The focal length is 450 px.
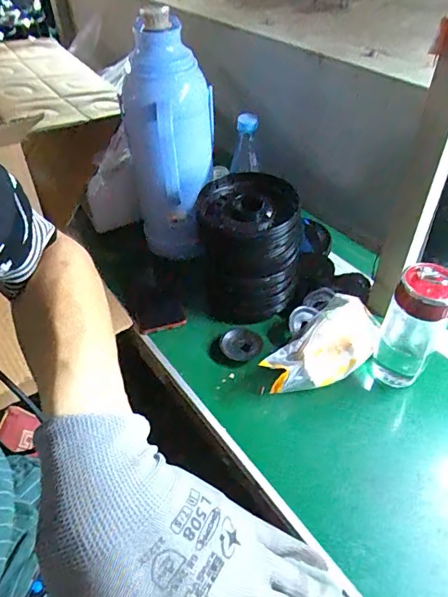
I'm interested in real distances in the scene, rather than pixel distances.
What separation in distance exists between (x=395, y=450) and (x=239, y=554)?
15.72 inches

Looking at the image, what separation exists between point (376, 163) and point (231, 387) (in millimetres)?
580

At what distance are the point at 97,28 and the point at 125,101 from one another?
21.56 inches

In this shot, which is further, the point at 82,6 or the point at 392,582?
the point at 82,6

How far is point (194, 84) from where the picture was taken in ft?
2.106

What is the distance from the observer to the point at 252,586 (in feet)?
0.702

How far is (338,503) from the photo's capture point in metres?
0.510

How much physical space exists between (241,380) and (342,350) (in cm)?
14.5

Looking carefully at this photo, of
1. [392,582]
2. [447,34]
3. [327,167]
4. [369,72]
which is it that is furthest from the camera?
[327,167]

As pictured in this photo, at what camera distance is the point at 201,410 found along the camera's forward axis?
1.980 feet

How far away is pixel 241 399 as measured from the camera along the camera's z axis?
2.002ft

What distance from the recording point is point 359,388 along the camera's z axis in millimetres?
626

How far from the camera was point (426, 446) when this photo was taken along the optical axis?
56.2 cm

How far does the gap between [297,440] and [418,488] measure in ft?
0.480

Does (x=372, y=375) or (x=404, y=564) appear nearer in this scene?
(x=404, y=564)

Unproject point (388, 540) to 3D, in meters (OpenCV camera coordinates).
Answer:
(0.176, 0.259, 0.483)

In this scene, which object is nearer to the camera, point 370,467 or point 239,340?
point 370,467

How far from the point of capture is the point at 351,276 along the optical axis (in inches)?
30.40

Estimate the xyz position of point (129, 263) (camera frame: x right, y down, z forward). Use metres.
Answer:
(-0.194, -0.071, 0.924)

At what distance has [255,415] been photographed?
1.956ft

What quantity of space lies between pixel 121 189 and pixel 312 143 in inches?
16.13

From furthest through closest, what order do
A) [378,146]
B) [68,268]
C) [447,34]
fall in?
[378,146], [447,34], [68,268]

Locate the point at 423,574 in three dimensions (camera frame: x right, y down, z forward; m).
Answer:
(0.203, 0.281, 0.460)
